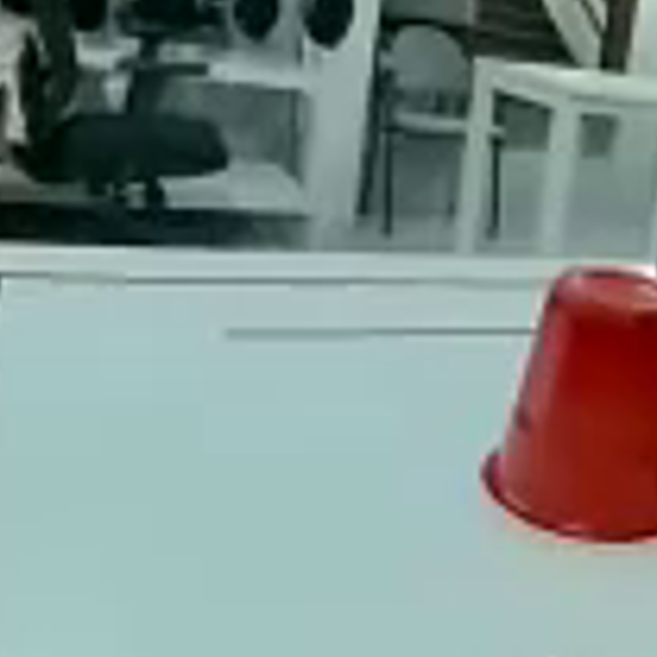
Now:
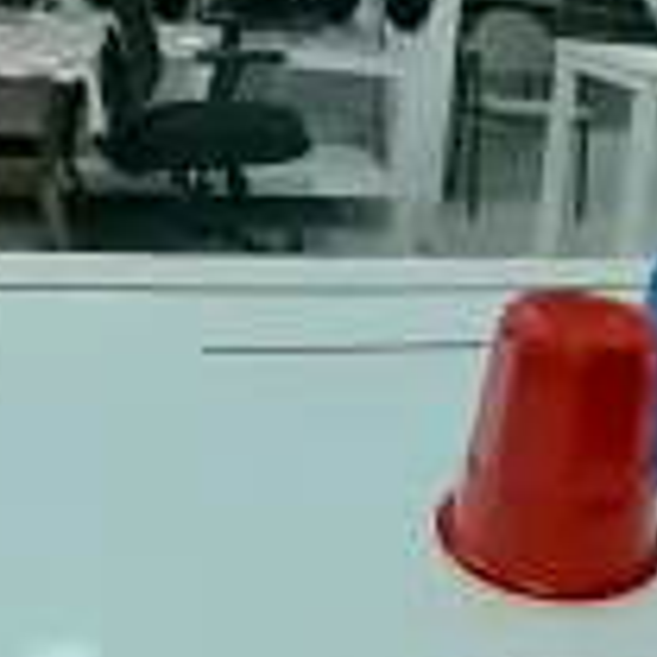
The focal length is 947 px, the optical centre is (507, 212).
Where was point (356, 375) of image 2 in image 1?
[377, 359]
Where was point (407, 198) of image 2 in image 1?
[322, 215]
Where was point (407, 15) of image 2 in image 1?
[325, 31]
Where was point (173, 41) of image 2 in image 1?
[91, 50]
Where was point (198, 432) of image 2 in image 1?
[240, 408]
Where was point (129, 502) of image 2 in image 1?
[192, 469]
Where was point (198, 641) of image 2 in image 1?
[293, 586]
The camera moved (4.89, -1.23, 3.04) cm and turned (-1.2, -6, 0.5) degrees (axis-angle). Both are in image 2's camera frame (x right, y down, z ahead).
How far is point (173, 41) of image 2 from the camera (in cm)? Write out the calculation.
Match in image 1: (91, 50)
Lens distortion: too large to triangulate
Estimated depth ≈ 284.1 cm
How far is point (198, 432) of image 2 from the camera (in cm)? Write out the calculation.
Match in image 1: (240, 408)
Lens distortion: too large to triangulate
Estimated depth ≈ 33.7 cm
